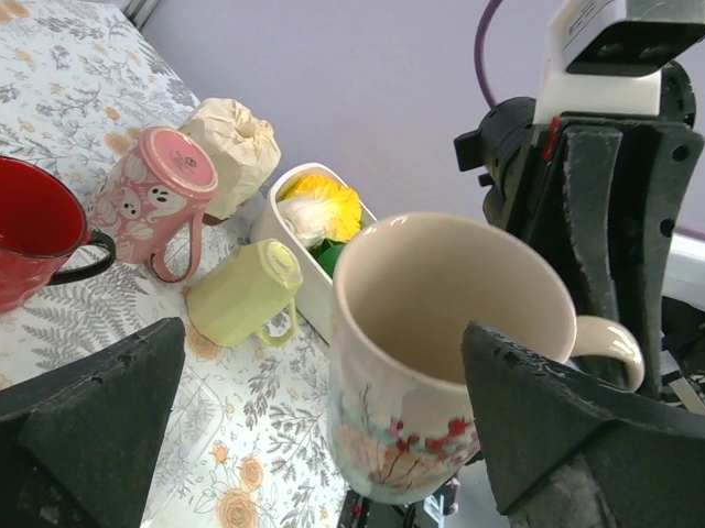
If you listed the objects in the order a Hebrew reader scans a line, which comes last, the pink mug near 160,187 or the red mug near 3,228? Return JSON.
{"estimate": "the red mug"}
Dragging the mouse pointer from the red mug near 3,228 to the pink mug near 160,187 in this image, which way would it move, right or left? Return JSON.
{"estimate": "right"}
